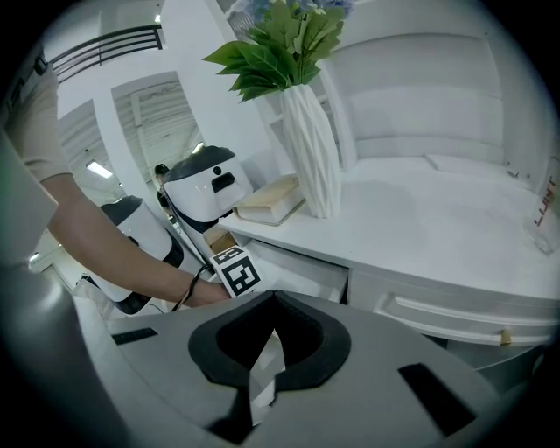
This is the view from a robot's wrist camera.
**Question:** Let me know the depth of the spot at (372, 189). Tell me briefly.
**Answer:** Looks like 0.254 meters.

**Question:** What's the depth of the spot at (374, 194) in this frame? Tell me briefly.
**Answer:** About 0.233 meters from the camera.

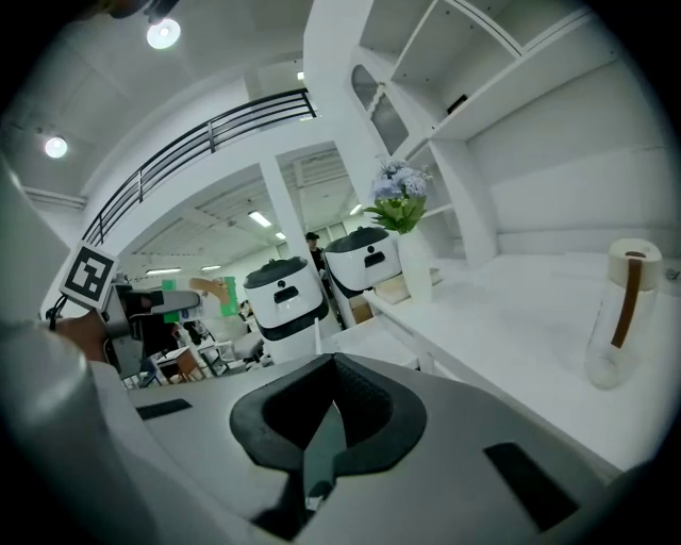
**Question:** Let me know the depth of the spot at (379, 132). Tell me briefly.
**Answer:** Looks like 0.638 meters.

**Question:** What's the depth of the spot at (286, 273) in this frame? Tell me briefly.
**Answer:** About 1.064 meters from the camera.

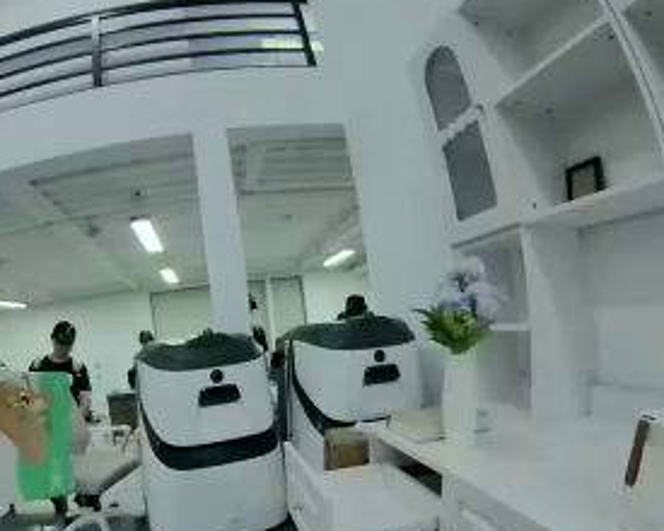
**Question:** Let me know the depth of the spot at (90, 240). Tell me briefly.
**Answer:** Looks like 3.487 meters.

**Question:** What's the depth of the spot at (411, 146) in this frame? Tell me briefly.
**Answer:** About 1.851 meters from the camera.

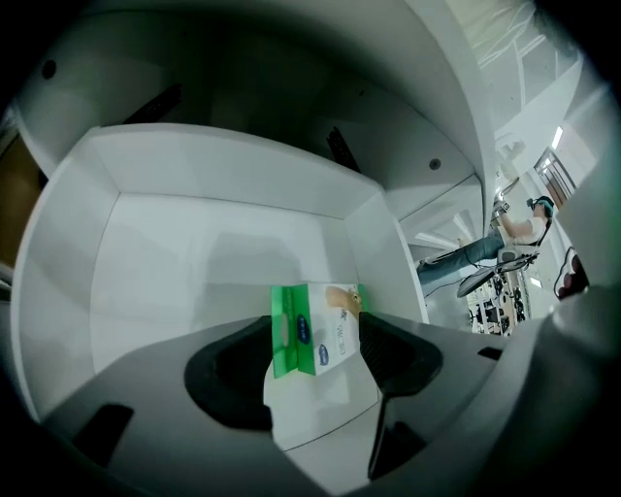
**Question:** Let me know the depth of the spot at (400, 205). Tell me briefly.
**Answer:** Looks like 0.177 meters.

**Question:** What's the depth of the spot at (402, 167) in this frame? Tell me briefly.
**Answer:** About 0.166 meters from the camera.

